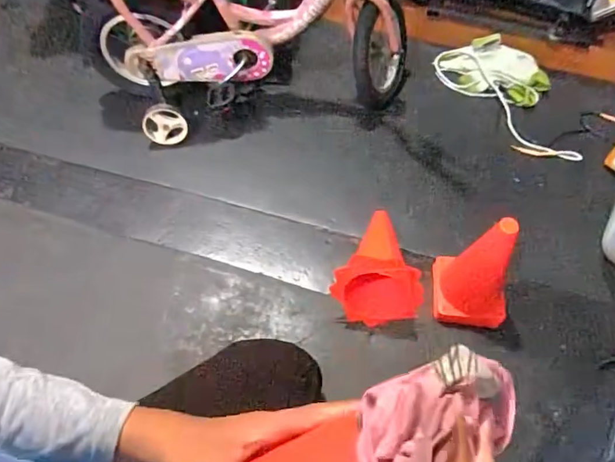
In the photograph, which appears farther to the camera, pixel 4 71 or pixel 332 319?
pixel 4 71

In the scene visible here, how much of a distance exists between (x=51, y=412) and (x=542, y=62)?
5.097 ft

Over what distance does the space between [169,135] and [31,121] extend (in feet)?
1.808

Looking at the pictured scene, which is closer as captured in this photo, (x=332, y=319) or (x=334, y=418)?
(x=334, y=418)

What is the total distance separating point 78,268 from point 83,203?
0.591 feet

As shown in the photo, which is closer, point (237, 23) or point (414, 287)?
point (414, 287)

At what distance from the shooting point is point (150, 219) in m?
1.102

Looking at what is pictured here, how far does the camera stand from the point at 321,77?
132.1 cm

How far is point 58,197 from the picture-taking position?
1130 mm

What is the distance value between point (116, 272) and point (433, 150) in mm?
797

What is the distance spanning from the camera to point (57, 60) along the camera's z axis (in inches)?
55.55

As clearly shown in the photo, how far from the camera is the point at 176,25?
1121mm

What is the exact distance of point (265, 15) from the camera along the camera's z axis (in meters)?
1.133

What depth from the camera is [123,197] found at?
113.7 centimetres

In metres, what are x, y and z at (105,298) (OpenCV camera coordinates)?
(-0.411, 0.139, 0.976)

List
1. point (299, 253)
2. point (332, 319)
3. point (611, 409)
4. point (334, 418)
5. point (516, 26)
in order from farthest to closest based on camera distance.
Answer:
point (516, 26) > point (299, 253) > point (332, 319) > point (611, 409) > point (334, 418)

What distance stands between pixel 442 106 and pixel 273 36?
0.532 m

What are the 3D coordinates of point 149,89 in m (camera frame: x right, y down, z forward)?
(-0.412, -0.373, 1.247)

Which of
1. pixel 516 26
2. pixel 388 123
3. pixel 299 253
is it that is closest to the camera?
pixel 299 253

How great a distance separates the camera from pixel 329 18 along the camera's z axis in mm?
1203

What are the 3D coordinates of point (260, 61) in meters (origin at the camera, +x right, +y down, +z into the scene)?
(-0.117, -0.430, 1.189)

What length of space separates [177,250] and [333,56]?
664 millimetres

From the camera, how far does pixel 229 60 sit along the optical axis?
1.179m
